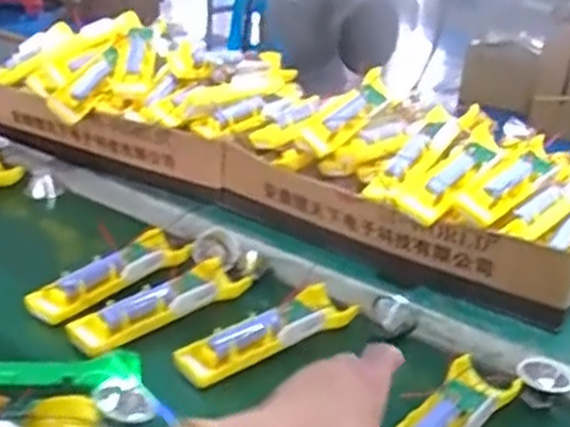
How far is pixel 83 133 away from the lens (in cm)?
95.0

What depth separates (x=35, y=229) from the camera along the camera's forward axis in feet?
3.242

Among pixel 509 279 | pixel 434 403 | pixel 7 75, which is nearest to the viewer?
pixel 434 403

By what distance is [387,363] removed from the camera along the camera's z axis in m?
0.445

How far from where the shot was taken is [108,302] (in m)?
0.688

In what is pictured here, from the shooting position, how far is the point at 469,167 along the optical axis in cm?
75.7

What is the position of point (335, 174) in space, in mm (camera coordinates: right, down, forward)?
(54, -43, 845)

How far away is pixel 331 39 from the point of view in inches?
52.09

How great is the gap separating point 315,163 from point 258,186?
0.230 feet

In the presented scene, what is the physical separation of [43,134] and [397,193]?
0.490 metres

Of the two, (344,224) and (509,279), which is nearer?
(509,279)

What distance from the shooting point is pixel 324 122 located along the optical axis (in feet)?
2.707

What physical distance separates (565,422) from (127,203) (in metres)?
0.527

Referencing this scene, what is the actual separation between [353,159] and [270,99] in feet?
0.532

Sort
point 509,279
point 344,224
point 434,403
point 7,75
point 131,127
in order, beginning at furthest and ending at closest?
point 7,75 → point 131,127 → point 344,224 → point 509,279 → point 434,403

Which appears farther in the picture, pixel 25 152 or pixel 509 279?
pixel 25 152

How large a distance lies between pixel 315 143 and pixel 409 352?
0.824ft

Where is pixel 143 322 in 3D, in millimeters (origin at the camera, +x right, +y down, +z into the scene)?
(-120, 92, 662)

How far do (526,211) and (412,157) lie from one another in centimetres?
12.8

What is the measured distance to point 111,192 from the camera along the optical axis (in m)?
0.918

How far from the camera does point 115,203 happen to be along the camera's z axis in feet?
2.991

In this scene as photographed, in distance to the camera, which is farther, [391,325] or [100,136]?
[100,136]

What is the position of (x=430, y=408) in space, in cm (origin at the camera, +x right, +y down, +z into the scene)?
(10.5, 14.1, 55.6)
